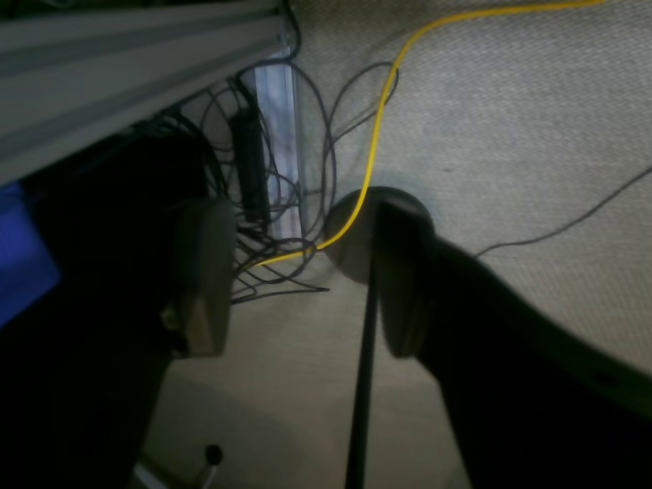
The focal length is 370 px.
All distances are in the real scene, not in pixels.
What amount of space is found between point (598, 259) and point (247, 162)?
68.7 centimetres

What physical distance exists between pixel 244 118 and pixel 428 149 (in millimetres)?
331

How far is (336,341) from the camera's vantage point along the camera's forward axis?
958 millimetres

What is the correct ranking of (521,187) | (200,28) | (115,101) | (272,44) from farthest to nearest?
(521,187)
(272,44)
(200,28)
(115,101)

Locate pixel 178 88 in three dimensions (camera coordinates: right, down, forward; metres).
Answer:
(-0.126, -0.133, 0.309)

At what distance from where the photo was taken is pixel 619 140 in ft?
2.026

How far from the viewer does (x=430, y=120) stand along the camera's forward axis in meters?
0.646

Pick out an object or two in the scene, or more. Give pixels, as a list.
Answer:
- yellow cable [382, 108]

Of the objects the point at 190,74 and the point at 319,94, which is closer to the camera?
the point at 190,74

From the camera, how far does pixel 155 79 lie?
0.922 ft

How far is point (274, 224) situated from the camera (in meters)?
0.770

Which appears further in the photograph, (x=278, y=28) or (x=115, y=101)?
(x=278, y=28)

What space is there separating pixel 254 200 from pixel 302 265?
0.194m

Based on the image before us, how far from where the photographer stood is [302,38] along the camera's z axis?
602 millimetres

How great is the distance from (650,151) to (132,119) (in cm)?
74.8

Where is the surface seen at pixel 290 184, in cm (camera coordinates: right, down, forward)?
(-7.1, -11.6, 71.9)

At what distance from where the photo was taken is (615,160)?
0.635 m

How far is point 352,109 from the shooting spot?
65.4cm
